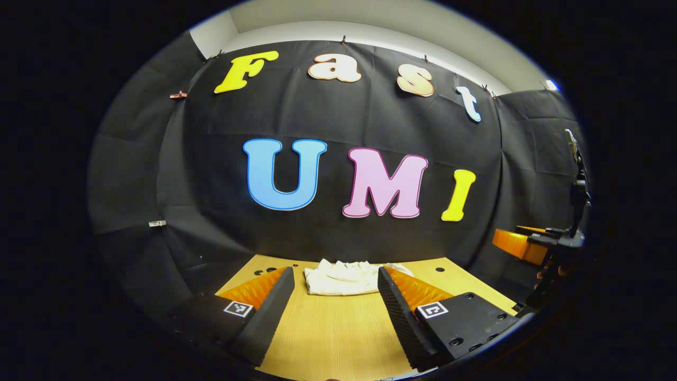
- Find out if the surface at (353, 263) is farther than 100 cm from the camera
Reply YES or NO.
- NO
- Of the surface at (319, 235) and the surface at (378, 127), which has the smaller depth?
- the surface at (378, 127)
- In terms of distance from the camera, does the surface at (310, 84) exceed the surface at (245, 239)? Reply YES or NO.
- NO
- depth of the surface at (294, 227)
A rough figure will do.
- about 69 cm
